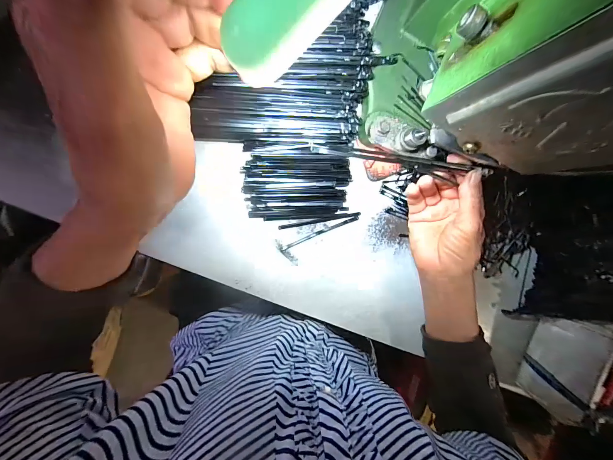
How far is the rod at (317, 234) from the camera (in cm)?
32.6
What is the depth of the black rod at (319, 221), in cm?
32.5
